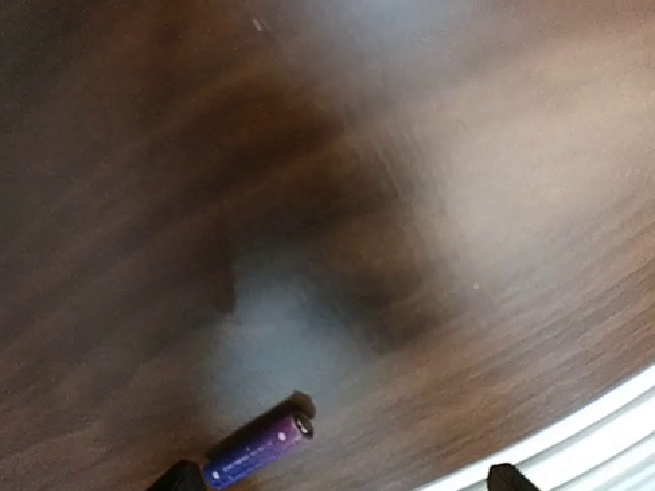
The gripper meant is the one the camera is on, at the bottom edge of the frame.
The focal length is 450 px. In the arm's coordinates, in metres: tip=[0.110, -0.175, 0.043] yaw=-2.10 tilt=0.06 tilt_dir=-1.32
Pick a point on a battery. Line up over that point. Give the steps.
Battery: at (281, 435)
Where the gripper would land: (338, 383)
Error right in the image ≈ -0.017 m
Error up in the image ≈ -0.015 m
Image right, in the arm's axes = (cos(yaw), sin(yaw)) = (cos(-2.10), sin(-2.10)) = (-0.505, -0.863)
Image up, in the arm's axes = (-sin(yaw), cos(yaw)) = (0.863, -0.505)
Move = error right × image right + error up × image up = -0.017 × (-0.505, -0.863) + (-0.015) × (0.863, -0.505) = (-0.004, 0.022) m
New position = tip + move = (0.110, -0.175) + (-0.004, 0.022) = (0.106, -0.153) m
Distance to move = √((-0.004)² + 0.022²) = 0.022 m
Lined up to begin with (within 0.02 m)? 0.022 ≥ 0.02, so no
